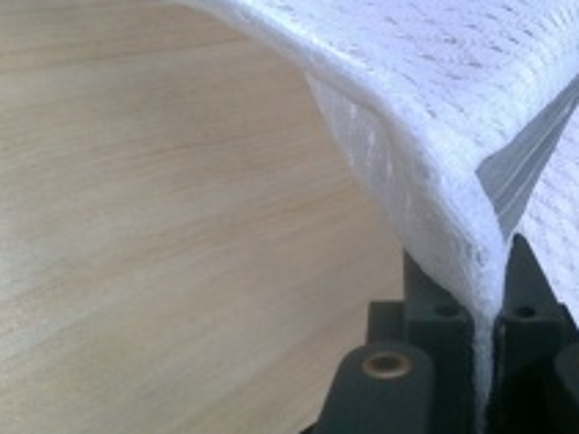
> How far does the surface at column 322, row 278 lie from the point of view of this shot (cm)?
16.7 centimetres from the camera.
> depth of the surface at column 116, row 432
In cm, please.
Depth: 13.0 centimetres.
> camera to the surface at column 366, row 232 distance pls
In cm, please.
It's about 18.0 centimetres away.
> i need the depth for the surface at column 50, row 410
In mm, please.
The surface at column 50, row 410 sits about 125 millimetres away.
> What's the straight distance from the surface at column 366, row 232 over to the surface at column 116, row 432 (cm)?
Roughly 8.6 centimetres in a straight line.
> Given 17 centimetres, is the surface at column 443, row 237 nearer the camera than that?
yes
